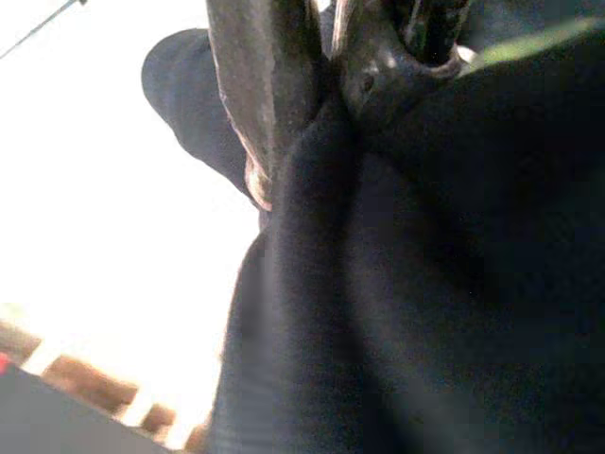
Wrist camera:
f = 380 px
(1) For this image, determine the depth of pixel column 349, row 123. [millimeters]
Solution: about 64 millimeters
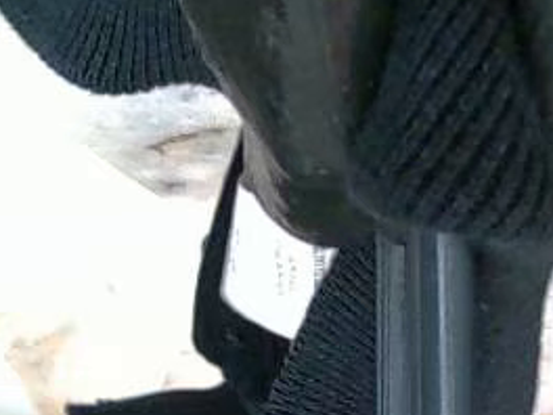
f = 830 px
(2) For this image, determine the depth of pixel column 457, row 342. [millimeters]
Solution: about 89 millimeters
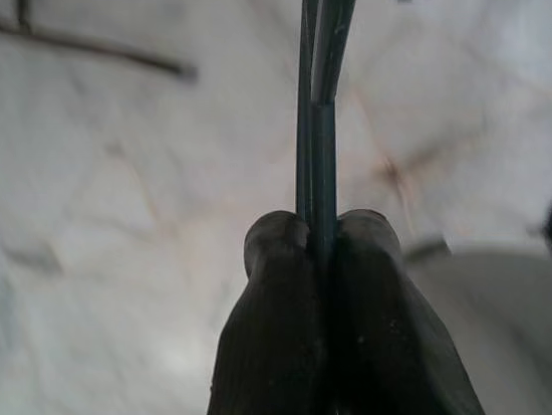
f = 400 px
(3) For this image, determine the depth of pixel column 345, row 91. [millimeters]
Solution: about 607 millimeters
